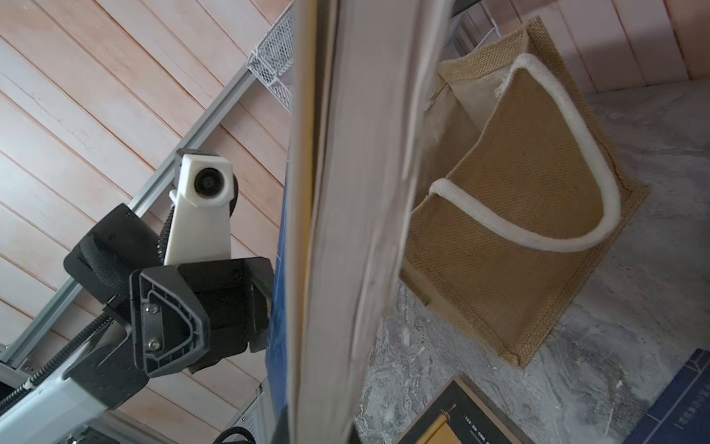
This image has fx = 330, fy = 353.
Question: how far between pixel (454, 441) and pixel (82, 307)
[1] 64.2 centimetres [2] 35.0 centimetres
Answer: 1

Question: Give me the depth of pixel (82, 307).
[1] 19.5 centimetres [2] 54.5 centimetres [3] 11.7 centimetres [4] 32.6 centimetres
Answer: 2

Question: Let me know the depth of pixel (49, 206).
[1] 17.4 centimetres [2] 50.4 centimetres [3] 29.6 centimetres [4] 85.8 centimetres
Answer: 2

Question: Determine whether pixel (454, 441) is positioned at a distance of less than 50 centimetres from the camera.
[1] No [2] Yes
Answer: 2

Question: dist pixel (212, 88) to pixel (676, 197)?
[1] 142.4 centimetres [2] 64.8 centimetres
Answer: 2

Question: Tell me the distance from the camera to pixel (103, 389).
[1] 26.3 centimetres [2] 12.1 centimetres [3] 5.6 centimetres
Answer: 1

Question: distance from pixel (179, 231) to pixel (103, 389)?
[1] 29.4 centimetres [2] 11.6 centimetres [3] 18.4 centimetres
Answer: 3

Question: What's the depth to pixel (179, 231)?
[1] 40.1 centimetres [2] 20.1 centimetres
Answer: 2

